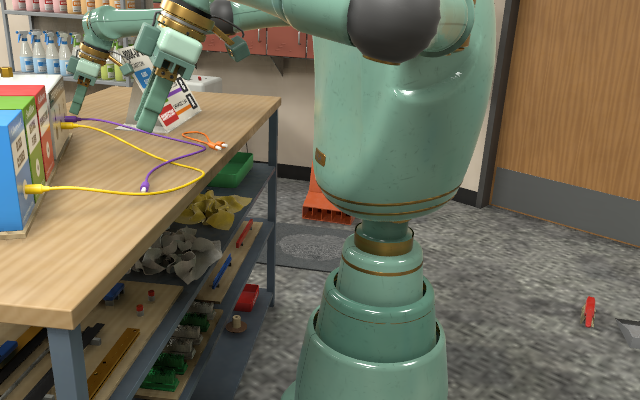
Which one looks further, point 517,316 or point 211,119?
point 517,316

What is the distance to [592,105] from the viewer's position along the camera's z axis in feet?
10.123

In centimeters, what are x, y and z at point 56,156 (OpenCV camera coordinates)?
(-57.0, -9.4, 126.3)

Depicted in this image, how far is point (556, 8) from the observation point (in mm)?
3091

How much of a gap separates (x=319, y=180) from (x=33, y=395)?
2.009ft

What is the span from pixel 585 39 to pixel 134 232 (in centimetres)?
281.7

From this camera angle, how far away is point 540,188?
3379mm

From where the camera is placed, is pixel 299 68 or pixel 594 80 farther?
pixel 299 68

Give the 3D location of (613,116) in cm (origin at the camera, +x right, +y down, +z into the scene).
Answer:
(152.4, -43.3, 303.0)

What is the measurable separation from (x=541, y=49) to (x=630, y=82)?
491mm

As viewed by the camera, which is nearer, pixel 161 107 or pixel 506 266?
pixel 161 107

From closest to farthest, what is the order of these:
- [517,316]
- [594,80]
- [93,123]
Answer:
[93,123]
[517,316]
[594,80]

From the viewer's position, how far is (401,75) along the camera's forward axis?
36.60 inches

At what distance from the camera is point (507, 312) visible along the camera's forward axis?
243.6 cm

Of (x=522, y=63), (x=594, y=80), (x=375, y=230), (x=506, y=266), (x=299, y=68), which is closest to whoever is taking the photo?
(x=375, y=230)

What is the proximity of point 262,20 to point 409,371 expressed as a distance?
2.792ft

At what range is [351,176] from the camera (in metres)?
1.045

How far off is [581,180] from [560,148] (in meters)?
0.209

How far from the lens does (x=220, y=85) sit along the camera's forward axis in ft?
11.826

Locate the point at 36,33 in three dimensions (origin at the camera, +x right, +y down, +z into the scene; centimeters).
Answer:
(-187.3, -110.0, 385.6)

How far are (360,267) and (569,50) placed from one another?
96.63 inches

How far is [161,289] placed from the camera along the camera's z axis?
127.3 cm

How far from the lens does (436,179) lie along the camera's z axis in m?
1.041
